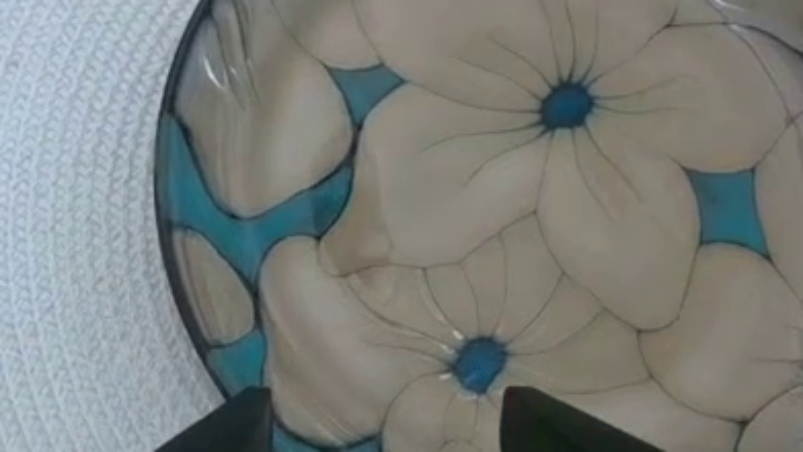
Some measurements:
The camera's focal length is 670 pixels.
How much should the claw move across and up or down to aim at the beige-and-blue flowered bowl located at (563, 194)? Give it in centimetres. Use a full sentence.
Lining up the fingers on the beige-and-blue flowered bowl located at (563, 194) means moving them 6.0 cm to the right and 1.6 cm up.

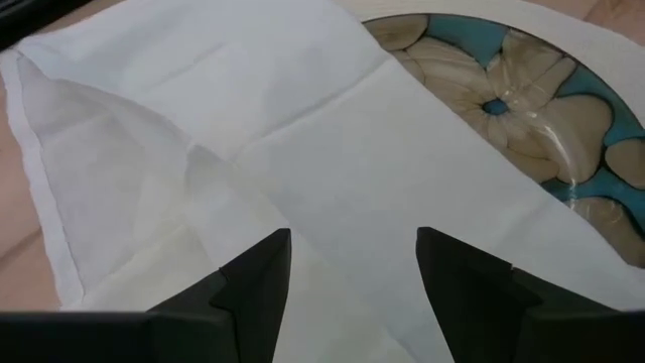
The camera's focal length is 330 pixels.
How much should the claw move across and up or down to aim at the bowl located at (504, 92)? Give it in centimetres. Use a full sentence.
Lining up the fingers on the bowl located at (504, 92) means moving them 10.7 cm to the right and 4.0 cm up.

